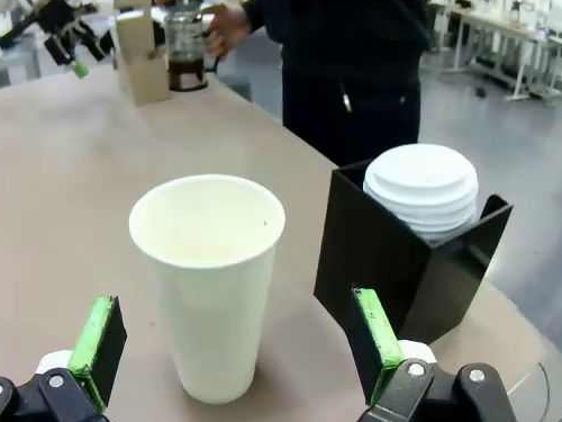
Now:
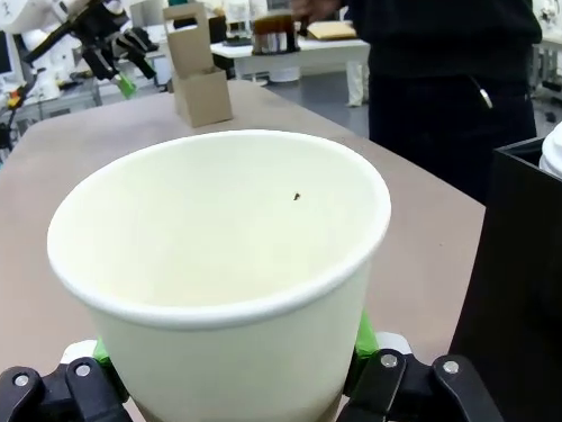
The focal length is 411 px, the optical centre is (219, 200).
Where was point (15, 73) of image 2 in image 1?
out of view
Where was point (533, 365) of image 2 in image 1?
hidden
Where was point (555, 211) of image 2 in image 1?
[364, 212]
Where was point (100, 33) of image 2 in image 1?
[59, 23]
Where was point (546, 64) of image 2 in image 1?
[483, 41]
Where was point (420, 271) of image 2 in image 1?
[306, 236]
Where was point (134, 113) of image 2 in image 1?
[82, 87]
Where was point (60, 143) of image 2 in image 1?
[18, 116]
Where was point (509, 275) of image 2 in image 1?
[343, 244]
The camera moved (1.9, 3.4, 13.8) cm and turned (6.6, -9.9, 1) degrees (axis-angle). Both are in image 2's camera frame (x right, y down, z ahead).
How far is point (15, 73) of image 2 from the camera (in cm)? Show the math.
Same point in image 1: out of view, so can't triangulate
Depth by eye ≈ 279.1 cm
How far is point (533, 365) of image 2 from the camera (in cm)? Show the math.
Same point in image 1: hidden, so can't triangulate
Depth by eye ≈ 14.3 cm
